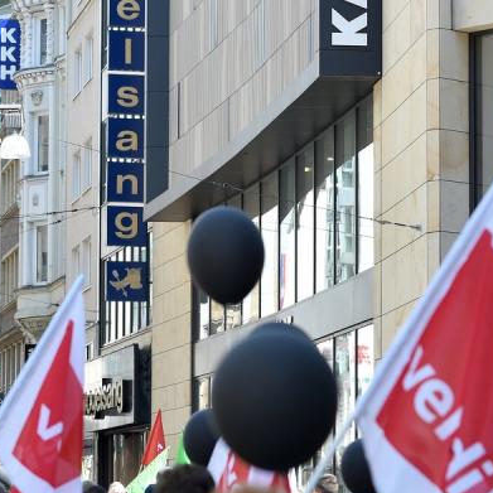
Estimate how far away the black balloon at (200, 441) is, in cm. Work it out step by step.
Opposite edges: (211, 410), (190, 462)
Real size ≈ 33.7 cm
Apparent size = √((211 - 190)² + (462 - 410)²) = 56 px
Focal length ≈ 1910 px
Distance = focal length · real size / apparent size = 1910 · 33.7 / 56 = 1149.4 cm
